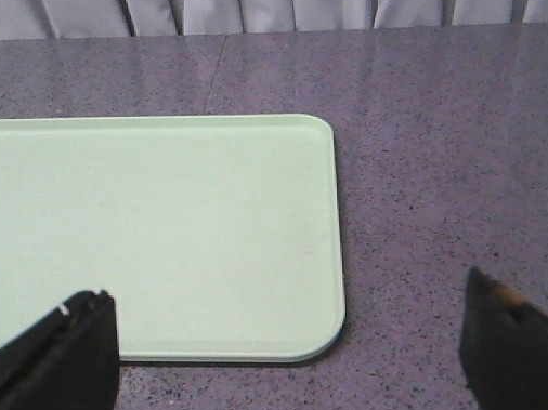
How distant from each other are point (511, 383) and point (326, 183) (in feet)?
1.126

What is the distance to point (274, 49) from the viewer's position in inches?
25.59

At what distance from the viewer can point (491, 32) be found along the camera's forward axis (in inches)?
25.90

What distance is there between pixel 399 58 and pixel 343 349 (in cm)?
40.4

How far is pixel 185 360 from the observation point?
31.3 cm

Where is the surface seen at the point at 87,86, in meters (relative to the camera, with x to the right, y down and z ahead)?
(-0.208, -0.133, 0.593)

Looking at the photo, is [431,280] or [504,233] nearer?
[431,280]

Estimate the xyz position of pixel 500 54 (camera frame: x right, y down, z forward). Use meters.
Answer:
(0.260, -0.173, 0.609)

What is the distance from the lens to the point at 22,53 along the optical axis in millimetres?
671

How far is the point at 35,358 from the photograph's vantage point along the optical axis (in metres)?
0.087

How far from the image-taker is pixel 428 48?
2.077ft

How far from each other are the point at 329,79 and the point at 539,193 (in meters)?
0.255

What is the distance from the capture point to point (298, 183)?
0.437m

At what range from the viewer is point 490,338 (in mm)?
103

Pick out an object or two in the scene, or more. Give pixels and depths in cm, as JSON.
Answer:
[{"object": "green tray", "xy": [139, 225], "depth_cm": 40.4}]

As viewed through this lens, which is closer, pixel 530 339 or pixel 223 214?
pixel 530 339

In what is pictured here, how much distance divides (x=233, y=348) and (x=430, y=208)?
18.9cm

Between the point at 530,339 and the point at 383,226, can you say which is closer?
the point at 530,339
